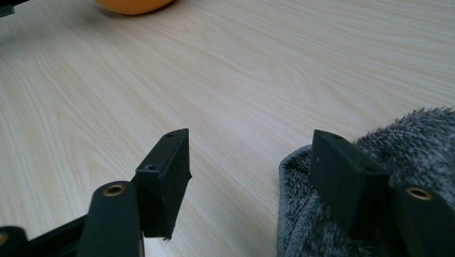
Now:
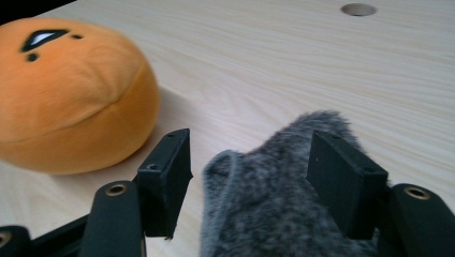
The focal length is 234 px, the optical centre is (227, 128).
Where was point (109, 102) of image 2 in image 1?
moved
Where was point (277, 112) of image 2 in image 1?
[363, 103]
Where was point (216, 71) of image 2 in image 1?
[285, 47]
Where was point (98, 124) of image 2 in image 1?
moved
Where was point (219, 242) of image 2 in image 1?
[304, 253]
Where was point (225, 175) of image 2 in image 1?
[306, 171]
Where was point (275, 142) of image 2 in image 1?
[376, 141]
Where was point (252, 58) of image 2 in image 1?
[328, 35]
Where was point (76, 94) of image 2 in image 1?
moved
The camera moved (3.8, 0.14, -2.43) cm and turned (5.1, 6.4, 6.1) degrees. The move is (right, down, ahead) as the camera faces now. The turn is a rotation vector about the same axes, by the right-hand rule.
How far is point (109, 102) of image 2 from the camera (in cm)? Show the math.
Same point in image 1: it moved, so can't triangulate
Depth: about 14.8 cm
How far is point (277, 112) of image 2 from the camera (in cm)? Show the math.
Same point in image 1: (363, 103)
Lens distortion: small
Corrected for the turn = (363, 103) rotated by (-5.1, -6.4, -6.1) degrees = (327, 113)
Shift in x = 327 - 277 = 50 px
Pixels from centre = 327 - 227 = 100 px
Depth = (focal length * move right - pixels from centre * move ahead) / shift = (234 * 3.8 - 100 * (-2.43)) / 50 = (889.2 - (-243)) / 50 = 1132.2 / 50 = 22.6 cm
